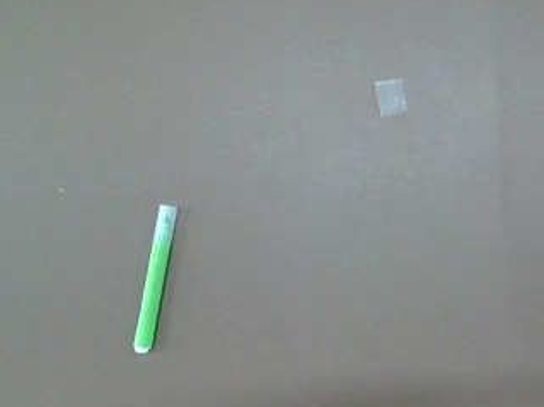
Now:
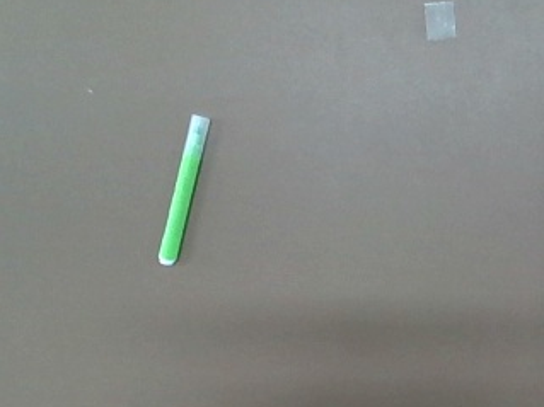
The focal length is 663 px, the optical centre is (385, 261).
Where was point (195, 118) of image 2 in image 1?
[162, 207]
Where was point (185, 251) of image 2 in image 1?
[159, 338]
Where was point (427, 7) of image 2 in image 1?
[377, 86]
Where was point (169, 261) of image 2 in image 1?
[145, 349]
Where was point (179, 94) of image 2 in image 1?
[147, 186]
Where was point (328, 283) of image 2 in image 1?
[303, 359]
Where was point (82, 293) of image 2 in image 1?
[60, 388]
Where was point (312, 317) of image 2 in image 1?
[290, 394]
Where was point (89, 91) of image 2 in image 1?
[60, 190]
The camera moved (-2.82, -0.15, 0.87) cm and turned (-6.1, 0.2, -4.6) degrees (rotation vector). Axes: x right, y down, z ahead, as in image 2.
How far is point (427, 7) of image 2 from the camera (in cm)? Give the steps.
In image 1: (377, 86)
Lens distortion: small
Without the rotation = (377, 86) rotated by (6.1, -0.2, 4.6) degrees = (392, 8)
Parallax in x = 392 − 427 = -35 px
Pixels from centre = 392 − 385 = 7 px
Depth = (focal length × move right − pixels from centre × move ahead) ÷ parallax = (663 × (-2.82) − 7 × 0.87) ÷ (-35) = (-1869.66 − 6.09) ÷ (-35) = -1875.75 ÷ (-35) = 53.6 cm
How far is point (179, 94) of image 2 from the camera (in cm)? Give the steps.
In image 1: (147, 186)
Lens distortion: small
Without the rotation = (147, 186) rotated by (6.1, -0.2, 4.6) degrees = (149, 94)
Parallax in x = 149 − 179 = -30 px
Pixels from centre = 149 − 385 = -236 px
Depth = (focal length × move right − pixels from centre × move ahead) ÷ parallax = (663 × (-2.82) − (-236) × 0.87) ÷ (-30) = (-1869.66 − (-205.32)) ÷ (-30) = -1664.34 ÷ (-30) = 55.5 cm
